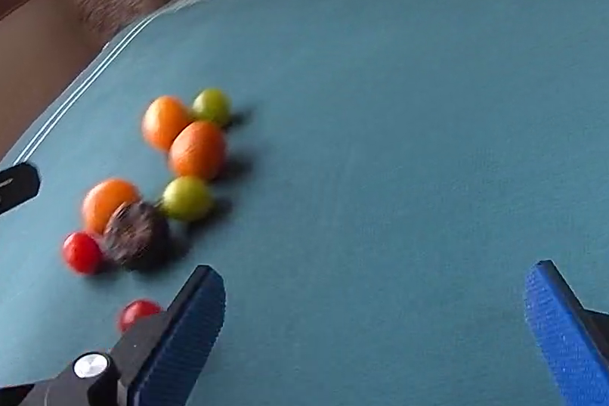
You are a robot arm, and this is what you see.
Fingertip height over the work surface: 7 cm.
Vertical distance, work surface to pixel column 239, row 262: 0 cm.
